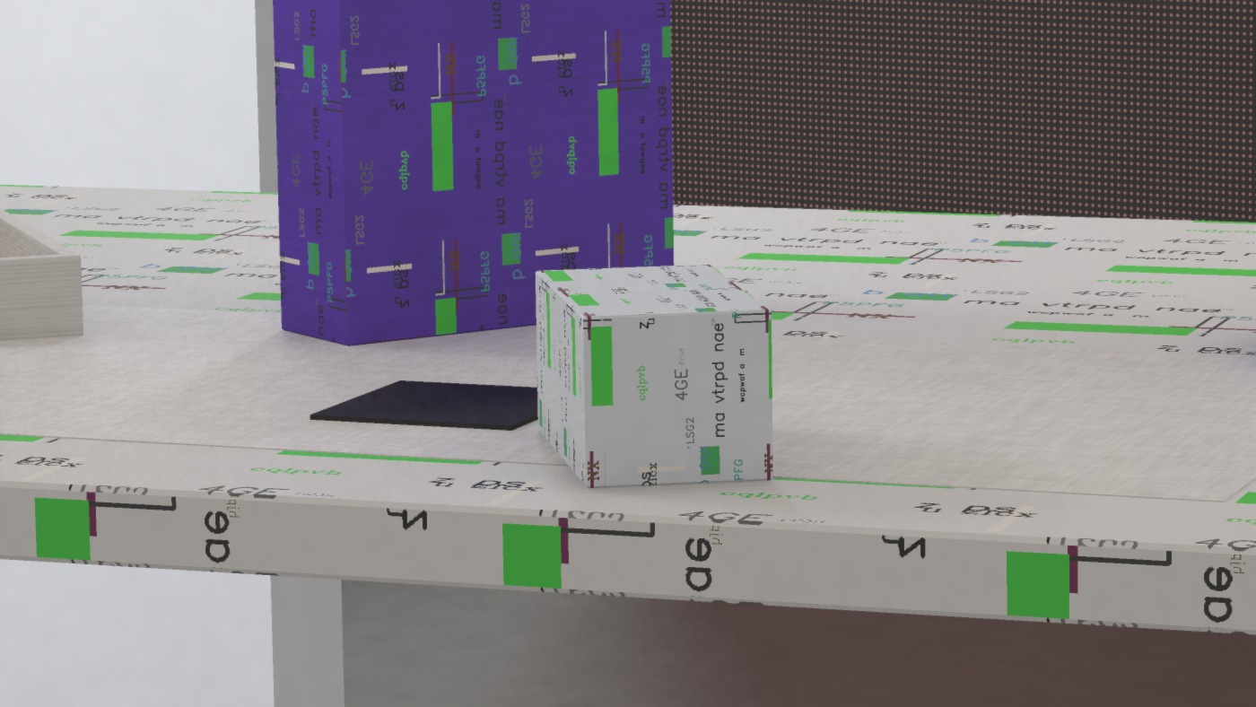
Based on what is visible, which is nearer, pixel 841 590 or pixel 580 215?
pixel 841 590

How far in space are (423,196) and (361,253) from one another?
39 millimetres

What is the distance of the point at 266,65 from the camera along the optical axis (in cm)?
350.1

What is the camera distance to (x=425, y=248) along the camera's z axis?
2027 millimetres

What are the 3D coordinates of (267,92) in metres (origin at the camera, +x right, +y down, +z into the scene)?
(-0.271, -0.196, 3.504)

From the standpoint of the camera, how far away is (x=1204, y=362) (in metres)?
1.935

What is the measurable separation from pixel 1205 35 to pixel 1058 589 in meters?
4.140

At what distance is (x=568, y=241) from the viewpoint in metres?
2.067

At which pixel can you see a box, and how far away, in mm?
[654, 376], 1674 mm

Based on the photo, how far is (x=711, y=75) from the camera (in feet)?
20.053

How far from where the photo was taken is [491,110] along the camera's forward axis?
2.037m

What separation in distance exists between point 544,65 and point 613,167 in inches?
2.35

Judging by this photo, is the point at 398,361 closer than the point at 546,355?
No

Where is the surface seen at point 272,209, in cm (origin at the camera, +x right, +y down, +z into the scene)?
(-19.0, -7.7, 248.7)

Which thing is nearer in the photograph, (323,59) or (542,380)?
(542,380)

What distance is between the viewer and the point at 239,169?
137.83 inches

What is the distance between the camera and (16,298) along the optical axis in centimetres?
204.3

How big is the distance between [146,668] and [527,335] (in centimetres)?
160.9
